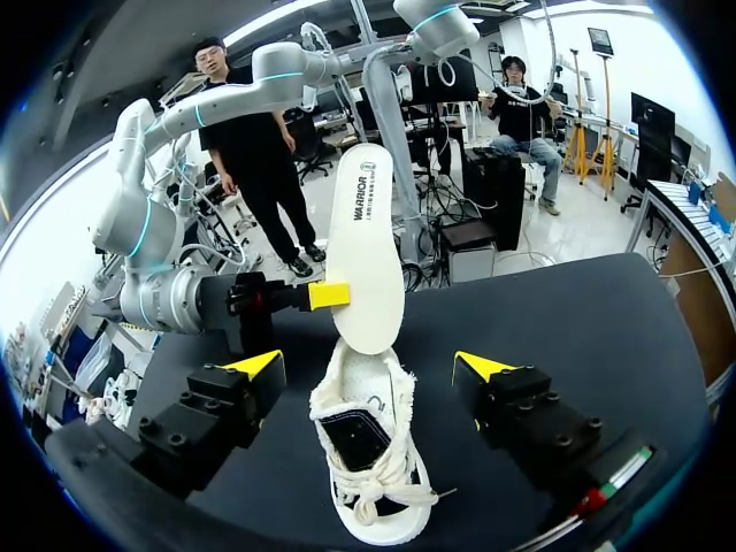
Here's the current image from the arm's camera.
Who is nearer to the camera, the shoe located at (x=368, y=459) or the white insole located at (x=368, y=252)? Looks like the shoe.
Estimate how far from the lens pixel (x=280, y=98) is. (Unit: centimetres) The depth is 42.5 cm.
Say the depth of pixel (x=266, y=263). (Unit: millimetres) It's 1988 mm away.
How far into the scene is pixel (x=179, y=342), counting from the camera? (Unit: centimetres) Roughly 41.7 cm from the viewpoint.
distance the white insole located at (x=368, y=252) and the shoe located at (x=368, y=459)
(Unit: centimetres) Roughly 19.5 cm in a straight line.
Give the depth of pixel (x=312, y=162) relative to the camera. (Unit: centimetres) 353.9 cm or so.
